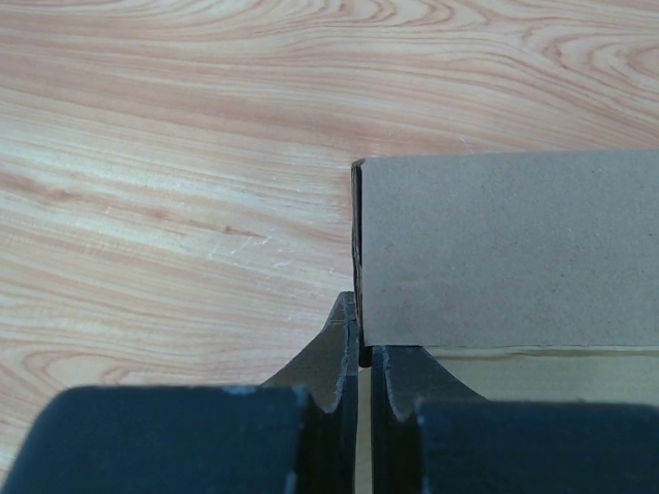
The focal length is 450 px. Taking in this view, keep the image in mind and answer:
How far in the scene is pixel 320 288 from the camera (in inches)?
8.20

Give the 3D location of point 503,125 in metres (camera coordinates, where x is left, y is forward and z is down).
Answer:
(-0.082, 0.204, -0.058)

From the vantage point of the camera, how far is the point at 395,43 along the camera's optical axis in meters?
0.221

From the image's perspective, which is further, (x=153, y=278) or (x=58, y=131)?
(x=58, y=131)

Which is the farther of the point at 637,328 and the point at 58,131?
the point at 58,131

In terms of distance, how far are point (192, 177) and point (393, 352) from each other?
0.169 meters

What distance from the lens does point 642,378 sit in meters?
0.173

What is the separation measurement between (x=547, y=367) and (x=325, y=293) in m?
0.102

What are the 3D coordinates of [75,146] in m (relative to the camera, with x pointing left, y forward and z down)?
(0.133, 0.247, -0.053)

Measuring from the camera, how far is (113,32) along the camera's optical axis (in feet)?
0.835

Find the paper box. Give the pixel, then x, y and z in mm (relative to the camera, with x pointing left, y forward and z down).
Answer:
[584, 247], at (-57, 94, 0)

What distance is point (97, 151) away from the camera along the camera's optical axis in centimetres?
24.4

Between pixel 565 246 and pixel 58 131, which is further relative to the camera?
pixel 58 131

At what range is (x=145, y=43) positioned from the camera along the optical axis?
9.82 inches

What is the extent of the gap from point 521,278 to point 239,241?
152 mm

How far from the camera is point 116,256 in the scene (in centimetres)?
23.1

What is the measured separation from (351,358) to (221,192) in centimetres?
15.4

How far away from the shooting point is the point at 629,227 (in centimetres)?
9.3
